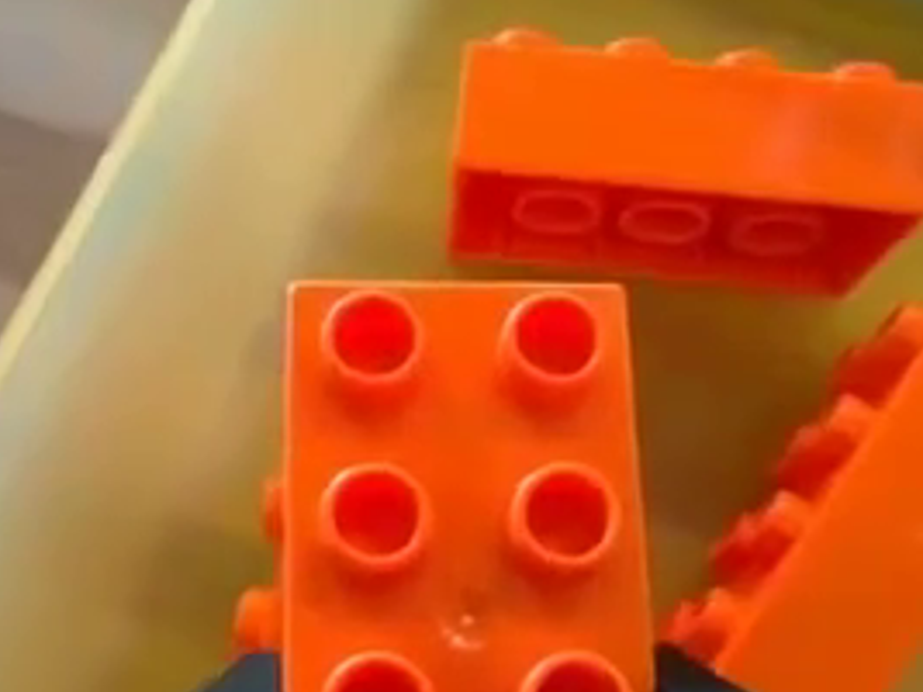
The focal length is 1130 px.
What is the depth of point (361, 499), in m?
0.098
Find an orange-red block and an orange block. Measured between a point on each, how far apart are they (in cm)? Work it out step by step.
Orange-red block: at (731, 171), depth ≈ 15.1 cm
Orange block: at (907, 468), depth ≈ 13.2 cm
Gap across the image ≈ 4.3 cm
Depth gap = 15.1 - 13.2 = 1.9 cm
Straight-line distance = √(gap across the image² + depth gap²) = √(4.3² + 1.9²) = 4.7 cm
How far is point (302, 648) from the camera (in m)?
0.094
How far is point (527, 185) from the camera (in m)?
0.156
